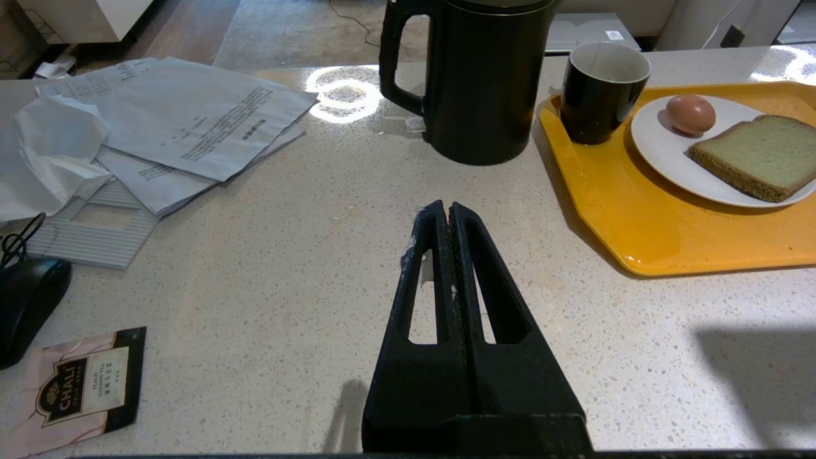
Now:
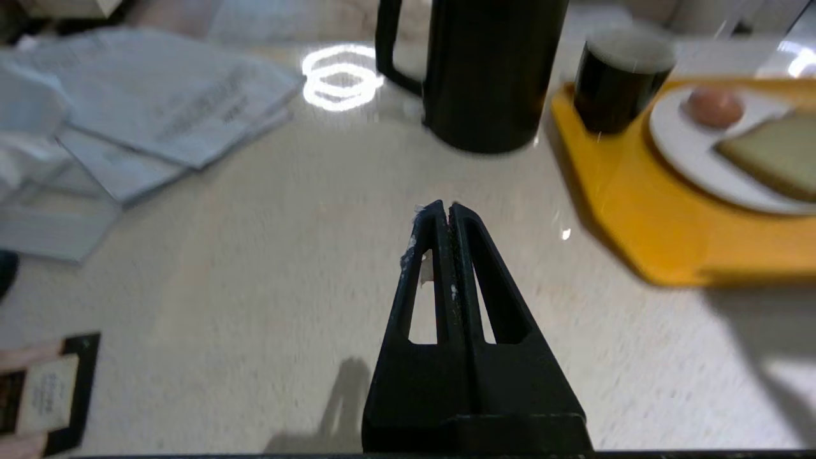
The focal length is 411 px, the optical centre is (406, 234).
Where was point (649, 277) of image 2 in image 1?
[629, 269]
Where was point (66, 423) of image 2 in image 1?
[122, 403]
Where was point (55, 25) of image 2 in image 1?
[71, 50]
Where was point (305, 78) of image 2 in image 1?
[316, 99]
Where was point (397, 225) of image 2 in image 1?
[402, 230]
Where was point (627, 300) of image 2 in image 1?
[609, 289]
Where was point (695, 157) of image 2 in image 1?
[672, 160]
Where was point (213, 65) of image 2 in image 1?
[231, 89]
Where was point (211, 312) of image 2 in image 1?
[241, 308]
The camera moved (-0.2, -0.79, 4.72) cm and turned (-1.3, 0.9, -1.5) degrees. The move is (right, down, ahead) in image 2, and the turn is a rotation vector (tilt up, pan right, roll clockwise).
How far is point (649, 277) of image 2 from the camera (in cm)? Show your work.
Same point in image 1: (629, 269)
Lens distortion: small
With the camera's turn undone = (629, 269) rotated by (1.3, -0.9, 1.5) degrees = (619, 265)
Parallax in x = 619 - 649 = -30 px
Pixels from centre = 619 - 406 = 213 px
Depth = (focal length * move right - pixels from centre * move ahead) / parallax = (411 * (-0.2) - 213 * 4.72) / (-30) = (-82.2 - 1005.36) / (-30) = -1087.56 / (-30) = 36.3 cm
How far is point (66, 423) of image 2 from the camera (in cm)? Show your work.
Same point in image 1: (122, 403)
Lens distortion: small
With the camera's turn undone = (122, 403) rotated by (1.3, -0.9, 1.5) degrees = (111, 386)
Parallax in x = 111 - 66 = 45 px
Pixels from centre = 111 - 406 = -295 px
Depth = (focal length * move right - pixels from centre * move ahead) / parallax = (411 * (-0.2) - (-295) * 4.72) / 45 = (-82.2 - (-1392.4)) / 45 = 1310.2 / 45 = 29.1 cm
